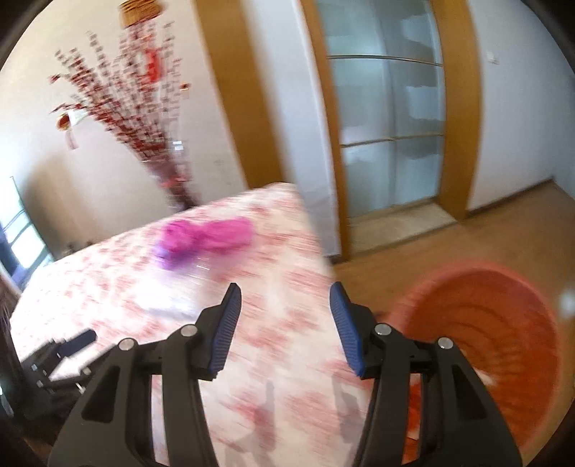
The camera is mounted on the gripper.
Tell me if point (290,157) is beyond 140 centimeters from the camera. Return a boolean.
False
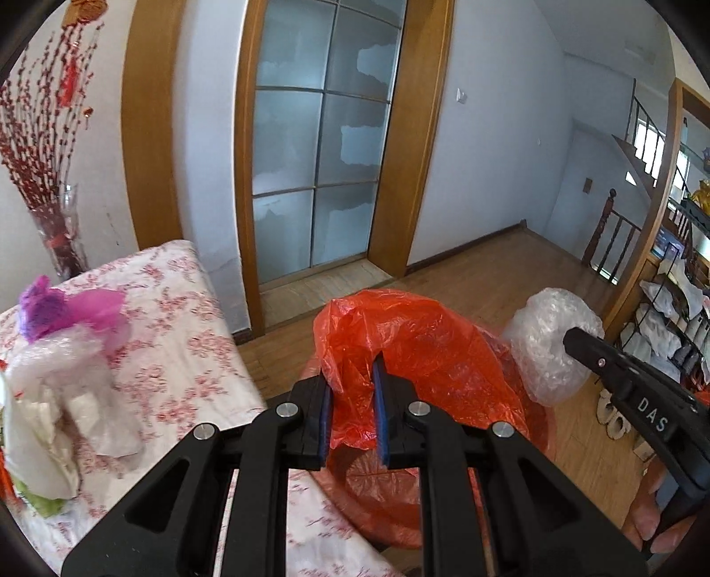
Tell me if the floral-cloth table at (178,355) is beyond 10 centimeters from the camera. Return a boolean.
True
